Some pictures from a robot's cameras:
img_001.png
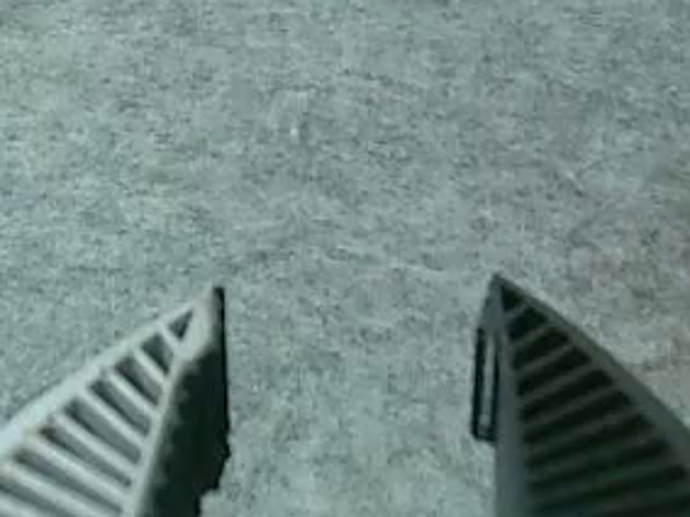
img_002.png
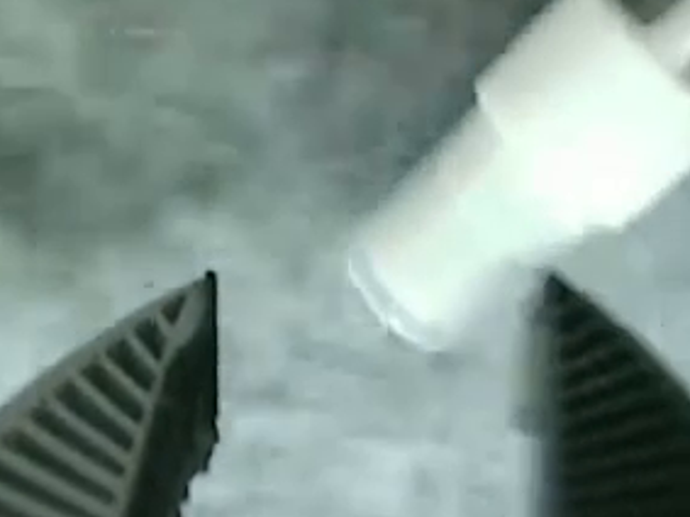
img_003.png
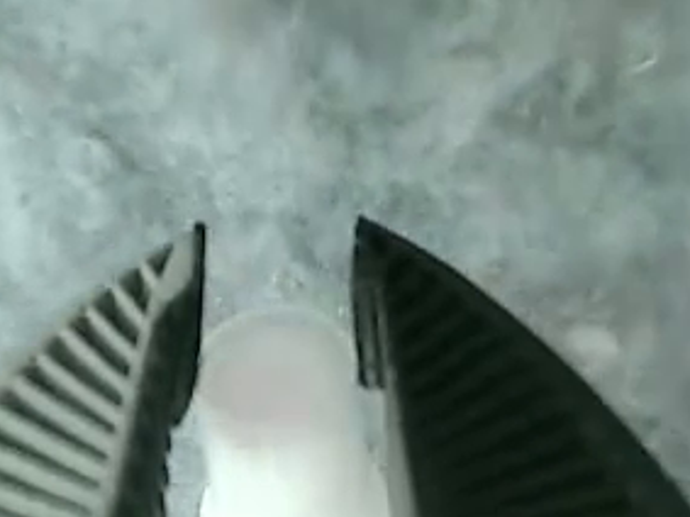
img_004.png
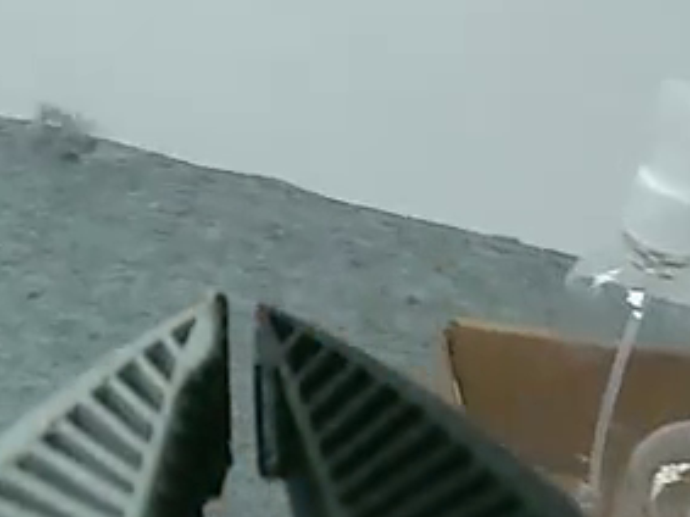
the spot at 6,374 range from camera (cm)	40.7
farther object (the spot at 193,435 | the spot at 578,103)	spot at 578,103
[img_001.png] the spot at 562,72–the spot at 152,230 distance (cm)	15.5
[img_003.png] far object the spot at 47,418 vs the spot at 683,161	spot at 683,161
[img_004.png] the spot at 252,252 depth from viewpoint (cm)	51.1
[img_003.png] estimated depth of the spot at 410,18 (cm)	15.4
